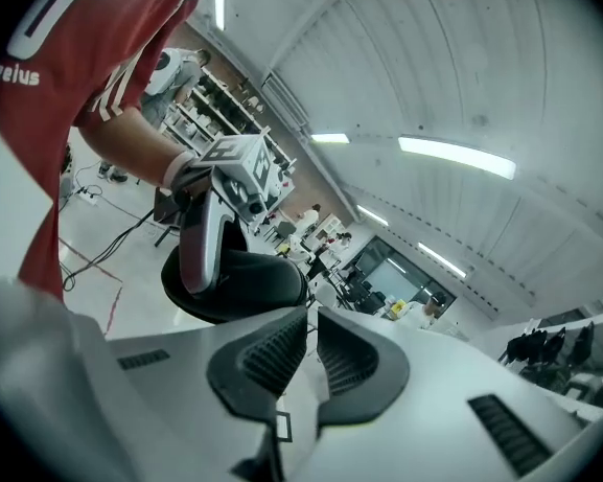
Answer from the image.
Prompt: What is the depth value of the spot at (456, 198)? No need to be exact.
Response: About 1.61 metres.

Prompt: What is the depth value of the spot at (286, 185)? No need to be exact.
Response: About 4.15 metres.

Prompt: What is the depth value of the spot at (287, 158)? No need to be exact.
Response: About 3.63 metres.

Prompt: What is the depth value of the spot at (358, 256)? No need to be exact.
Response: About 5.25 metres.

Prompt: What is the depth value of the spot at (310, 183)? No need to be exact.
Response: About 4.73 metres.

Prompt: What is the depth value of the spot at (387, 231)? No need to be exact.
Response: About 4.91 metres.

